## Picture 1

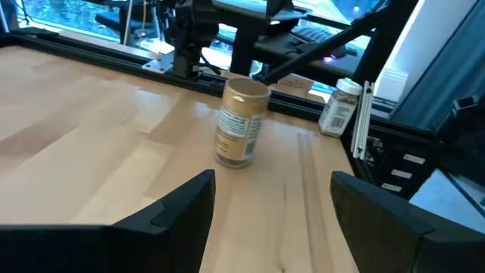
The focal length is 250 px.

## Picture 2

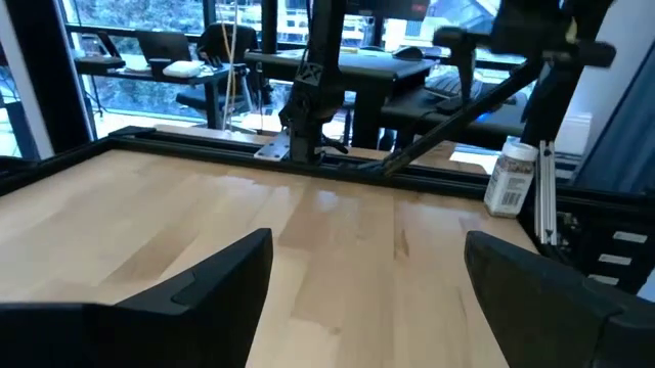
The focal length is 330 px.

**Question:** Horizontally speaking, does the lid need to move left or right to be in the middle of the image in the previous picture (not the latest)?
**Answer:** left

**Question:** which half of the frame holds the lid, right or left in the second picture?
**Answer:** right

